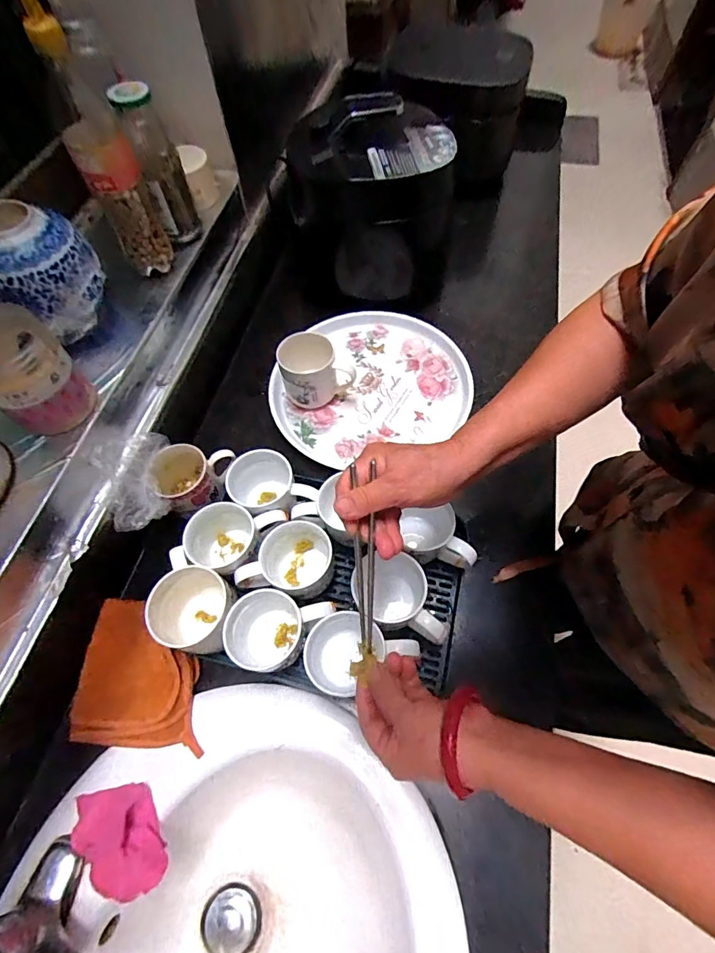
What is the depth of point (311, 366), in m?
0.616
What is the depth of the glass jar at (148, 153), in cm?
54.9
